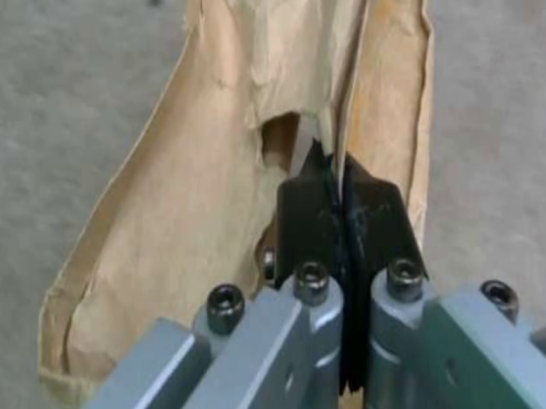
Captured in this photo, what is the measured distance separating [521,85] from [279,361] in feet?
1.37

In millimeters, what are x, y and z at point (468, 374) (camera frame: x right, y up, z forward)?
(34, -22, 75)

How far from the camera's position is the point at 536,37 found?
435mm

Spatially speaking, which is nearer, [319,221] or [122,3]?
[319,221]

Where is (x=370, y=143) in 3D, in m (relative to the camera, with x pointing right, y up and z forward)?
(0.037, 0.017, 0.156)

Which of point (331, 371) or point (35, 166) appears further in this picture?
point (35, 166)

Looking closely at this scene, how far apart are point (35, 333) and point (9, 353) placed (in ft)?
0.04

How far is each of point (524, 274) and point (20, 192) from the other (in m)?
0.34

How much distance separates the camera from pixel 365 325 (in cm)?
9.9

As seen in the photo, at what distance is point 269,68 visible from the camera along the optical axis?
15.7 cm

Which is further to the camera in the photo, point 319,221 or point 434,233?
point 434,233

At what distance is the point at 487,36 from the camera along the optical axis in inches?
15.76

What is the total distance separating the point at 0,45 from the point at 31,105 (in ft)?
0.10

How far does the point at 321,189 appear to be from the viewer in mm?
121

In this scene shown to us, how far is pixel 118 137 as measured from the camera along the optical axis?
0.774 feet

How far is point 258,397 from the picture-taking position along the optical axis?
0.07 metres

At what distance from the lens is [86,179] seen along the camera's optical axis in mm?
224
